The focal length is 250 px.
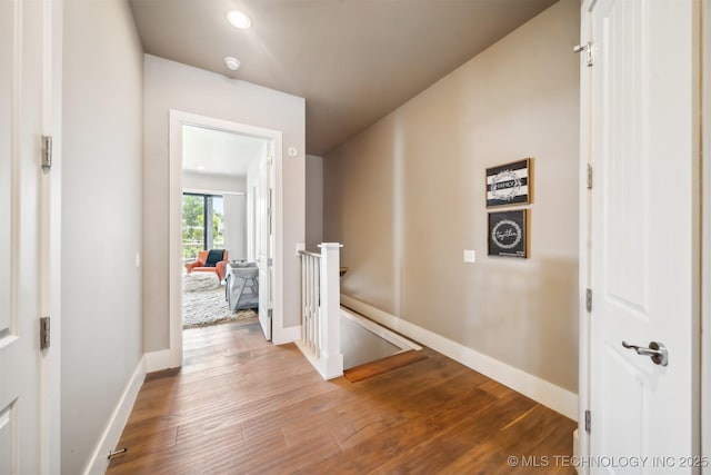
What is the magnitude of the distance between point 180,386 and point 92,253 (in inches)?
54.1

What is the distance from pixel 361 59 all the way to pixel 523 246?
214 cm

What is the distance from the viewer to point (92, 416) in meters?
1.20

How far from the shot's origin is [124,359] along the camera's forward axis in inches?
66.2

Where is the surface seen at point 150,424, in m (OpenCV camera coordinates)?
(-1.30, 1.18, 1.61)

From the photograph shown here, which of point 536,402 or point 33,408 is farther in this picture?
point 536,402

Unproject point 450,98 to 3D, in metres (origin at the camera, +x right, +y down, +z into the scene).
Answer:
(0.95, -1.39, 2.54)

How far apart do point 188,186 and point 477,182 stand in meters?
7.37

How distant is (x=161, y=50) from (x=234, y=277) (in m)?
2.81

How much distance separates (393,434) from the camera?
60.4 inches

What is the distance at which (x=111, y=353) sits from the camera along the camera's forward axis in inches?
56.9

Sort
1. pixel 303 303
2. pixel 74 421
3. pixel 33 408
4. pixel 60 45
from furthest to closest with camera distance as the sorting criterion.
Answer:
pixel 303 303 → pixel 74 421 → pixel 60 45 → pixel 33 408

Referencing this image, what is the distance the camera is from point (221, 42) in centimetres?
211

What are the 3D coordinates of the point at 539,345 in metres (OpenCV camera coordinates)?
(1.35, 0.79, 1.86)

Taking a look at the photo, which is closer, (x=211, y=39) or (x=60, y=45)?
(x=60, y=45)

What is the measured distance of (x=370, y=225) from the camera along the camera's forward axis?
3.78 m

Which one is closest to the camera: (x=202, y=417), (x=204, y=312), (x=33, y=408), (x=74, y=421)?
(x=33, y=408)

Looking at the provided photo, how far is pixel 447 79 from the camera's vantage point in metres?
2.57

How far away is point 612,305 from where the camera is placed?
101 centimetres

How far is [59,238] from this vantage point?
2.85ft

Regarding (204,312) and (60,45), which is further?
(204,312)

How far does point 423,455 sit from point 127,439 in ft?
5.61

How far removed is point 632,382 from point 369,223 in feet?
10.2
